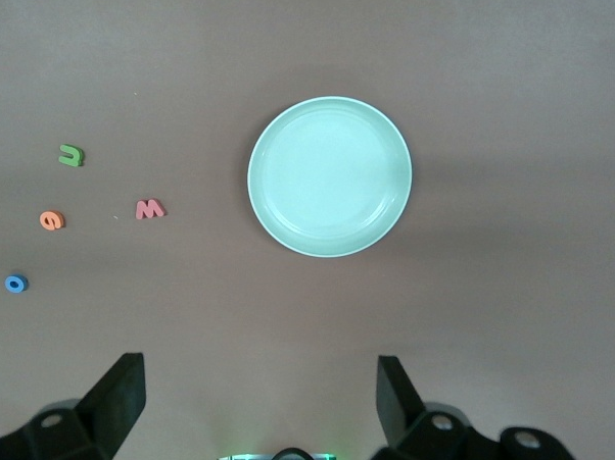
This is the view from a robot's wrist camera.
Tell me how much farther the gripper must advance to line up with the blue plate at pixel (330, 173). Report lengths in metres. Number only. 0.342
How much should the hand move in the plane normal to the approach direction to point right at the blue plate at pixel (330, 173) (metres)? 0.064 to the right, 0.080 up
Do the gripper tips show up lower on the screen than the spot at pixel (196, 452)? no
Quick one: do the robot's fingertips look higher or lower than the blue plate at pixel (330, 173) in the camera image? lower
